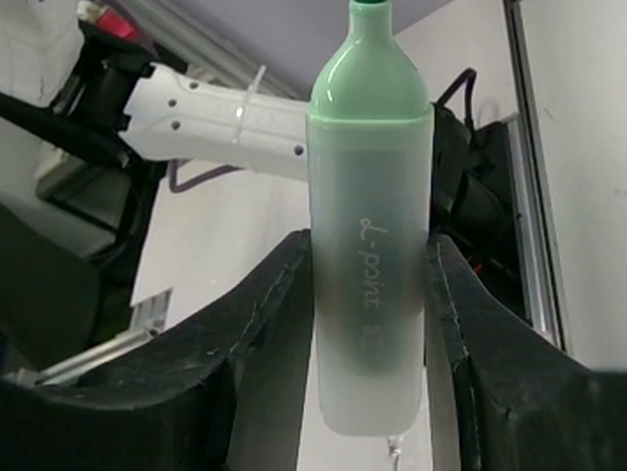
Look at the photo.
Q1. Order pixel (67, 221) and pixel (578, 171) by distance to the camera: which is closest?
A1. pixel (578, 171)

Q2. For this image, determine the depth of pixel (154, 348).
A2. 9.0 centimetres

Q3. If I'm looking through this camera, how far away is pixel (76, 101)?
A3. 53.9 centimetres

Q4. What's the depth to pixel (507, 25)?
A4. 65.2 centimetres

Q5. how far away is pixel (514, 330) from the camera in this shot
A5. 9.0 centimetres

Q6. From the camera, how far is pixel (483, 304)?
A6. 10.1 centimetres

Q7. what's the real distance pixel (154, 348) to pixel (578, 171)
A7. 50.1 centimetres

